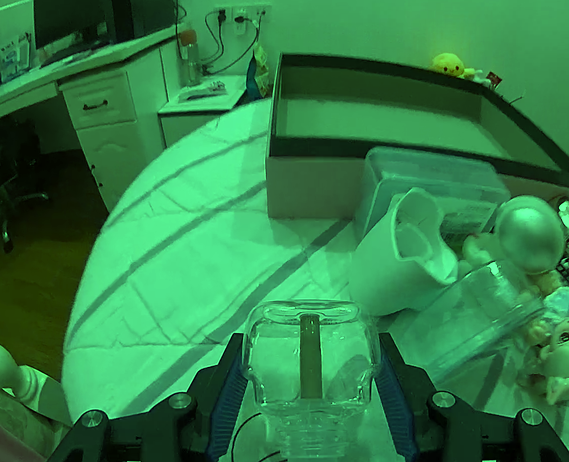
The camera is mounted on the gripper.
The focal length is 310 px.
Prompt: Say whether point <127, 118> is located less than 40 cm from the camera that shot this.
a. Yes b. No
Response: b.

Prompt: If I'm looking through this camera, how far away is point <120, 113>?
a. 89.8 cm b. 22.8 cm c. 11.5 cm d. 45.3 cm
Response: a.

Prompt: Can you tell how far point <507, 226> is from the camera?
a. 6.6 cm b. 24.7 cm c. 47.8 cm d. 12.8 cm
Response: d.

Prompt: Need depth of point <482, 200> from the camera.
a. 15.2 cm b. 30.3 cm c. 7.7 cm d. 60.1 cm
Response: a.

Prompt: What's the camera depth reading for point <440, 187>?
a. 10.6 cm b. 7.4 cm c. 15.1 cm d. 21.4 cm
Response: c.

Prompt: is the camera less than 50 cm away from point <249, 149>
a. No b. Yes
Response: b.

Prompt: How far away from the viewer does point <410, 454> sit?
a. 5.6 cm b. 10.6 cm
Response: a.

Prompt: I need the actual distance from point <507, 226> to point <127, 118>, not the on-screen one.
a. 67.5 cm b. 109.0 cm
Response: b.

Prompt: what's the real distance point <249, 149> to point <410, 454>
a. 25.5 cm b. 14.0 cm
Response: a.

